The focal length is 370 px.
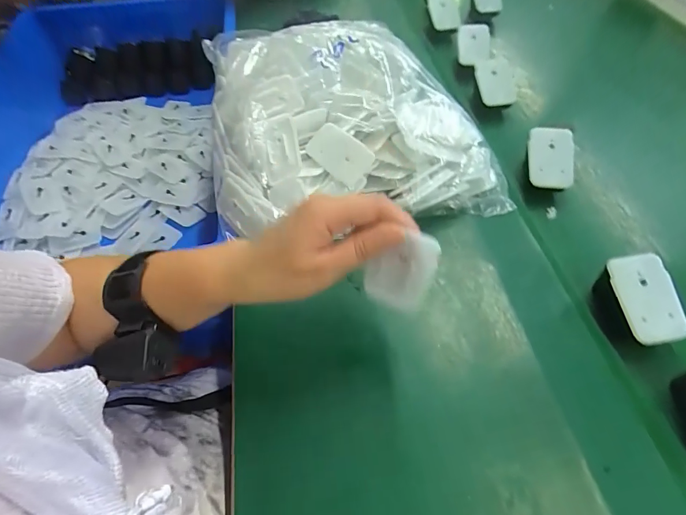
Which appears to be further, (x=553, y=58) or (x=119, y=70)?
(x=553, y=58)

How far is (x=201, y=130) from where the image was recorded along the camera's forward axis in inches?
24.94

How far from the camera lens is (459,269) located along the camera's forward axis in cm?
34.4

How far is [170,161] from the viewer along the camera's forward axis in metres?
0.589

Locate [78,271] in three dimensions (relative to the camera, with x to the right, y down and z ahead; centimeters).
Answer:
(-20.1, 1.1, 28.2)

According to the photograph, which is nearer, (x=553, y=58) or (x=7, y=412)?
(x=7, y=412)

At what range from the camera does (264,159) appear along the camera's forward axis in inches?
14.50

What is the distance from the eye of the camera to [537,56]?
0.755 meters

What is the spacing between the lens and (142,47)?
64.9 cm

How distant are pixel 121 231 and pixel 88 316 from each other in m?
0.295

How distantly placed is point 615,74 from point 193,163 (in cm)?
89.1

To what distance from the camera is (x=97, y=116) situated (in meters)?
0.627

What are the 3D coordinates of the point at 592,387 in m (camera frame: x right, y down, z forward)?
(0.197, 0.103, 0.293)

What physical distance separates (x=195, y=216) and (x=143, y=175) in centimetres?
10.4

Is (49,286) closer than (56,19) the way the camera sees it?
Yes

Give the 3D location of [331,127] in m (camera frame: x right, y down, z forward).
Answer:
(-0.012, -0.135, 0.384)

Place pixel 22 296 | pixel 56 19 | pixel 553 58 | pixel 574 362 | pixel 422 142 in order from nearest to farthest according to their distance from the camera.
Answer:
pixel 22 296
pixel 574 362
pixel 422 142
pixel 56 19
pixel 553 58

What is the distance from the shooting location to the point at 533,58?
0.761 metres

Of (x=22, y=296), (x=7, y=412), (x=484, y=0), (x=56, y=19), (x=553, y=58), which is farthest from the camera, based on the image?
(x=553, y=58)

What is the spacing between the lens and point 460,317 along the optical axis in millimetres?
319

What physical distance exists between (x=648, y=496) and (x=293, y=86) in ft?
1.548

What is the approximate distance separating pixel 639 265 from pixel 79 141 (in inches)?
29.47

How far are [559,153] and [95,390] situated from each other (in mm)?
437
